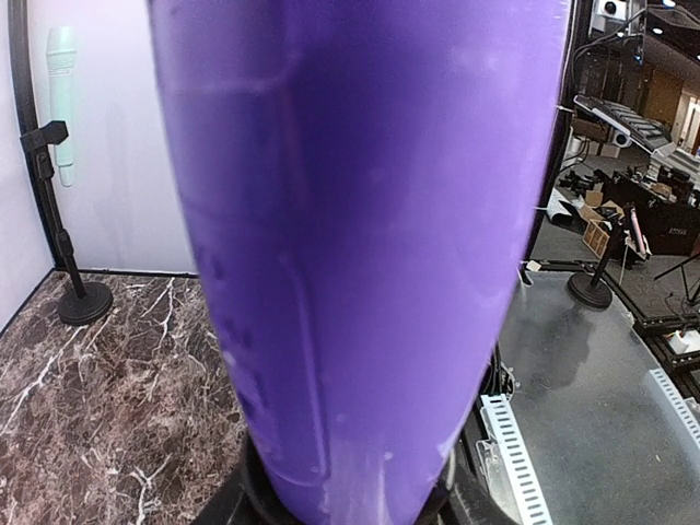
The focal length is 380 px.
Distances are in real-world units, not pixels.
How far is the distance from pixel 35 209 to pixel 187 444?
23.54 inches

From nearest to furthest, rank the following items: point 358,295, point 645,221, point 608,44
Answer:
point 358,295 < point 608,44 < point 645,221

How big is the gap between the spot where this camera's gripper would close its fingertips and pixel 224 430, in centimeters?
37.8

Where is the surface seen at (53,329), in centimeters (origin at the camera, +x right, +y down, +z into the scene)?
(-48.8, 11.1, 50.0)

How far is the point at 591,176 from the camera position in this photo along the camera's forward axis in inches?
135.68

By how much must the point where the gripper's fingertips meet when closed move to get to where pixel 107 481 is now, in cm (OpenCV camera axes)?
(-26.9, 19.5, 23.0)

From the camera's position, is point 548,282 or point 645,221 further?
point 645,221

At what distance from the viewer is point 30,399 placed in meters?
0.383

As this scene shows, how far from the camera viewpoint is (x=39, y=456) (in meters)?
0.320

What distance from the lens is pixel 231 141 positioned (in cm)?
3.9

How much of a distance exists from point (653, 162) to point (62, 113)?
5017 millimetres

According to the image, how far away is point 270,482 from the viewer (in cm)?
6.6

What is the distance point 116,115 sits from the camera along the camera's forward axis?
558 mm

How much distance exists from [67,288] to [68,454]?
0.373 meters

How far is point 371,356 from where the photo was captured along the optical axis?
4.7cm

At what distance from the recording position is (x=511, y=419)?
44.0 centimetres

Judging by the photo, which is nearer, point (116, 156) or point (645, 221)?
point (116, 156)

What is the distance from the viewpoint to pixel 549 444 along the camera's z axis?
403 millimetres

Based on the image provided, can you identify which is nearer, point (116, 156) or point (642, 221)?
point (116, 156)

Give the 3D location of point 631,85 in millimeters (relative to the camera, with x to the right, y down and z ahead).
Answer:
(3848, -2359, 3539)

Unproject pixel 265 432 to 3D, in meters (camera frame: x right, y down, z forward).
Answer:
(-0.012, 0.027, 0.056)

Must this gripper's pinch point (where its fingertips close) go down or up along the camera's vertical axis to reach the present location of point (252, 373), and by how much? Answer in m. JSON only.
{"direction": "up", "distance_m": 0.038}

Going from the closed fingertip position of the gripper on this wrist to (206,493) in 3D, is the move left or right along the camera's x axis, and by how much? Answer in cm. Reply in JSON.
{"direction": "left", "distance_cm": 3.1}

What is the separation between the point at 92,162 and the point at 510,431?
32.84 inches

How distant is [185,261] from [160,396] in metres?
0.357

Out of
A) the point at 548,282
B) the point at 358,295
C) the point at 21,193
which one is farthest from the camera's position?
the point at 548,282

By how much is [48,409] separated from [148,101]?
516 mm
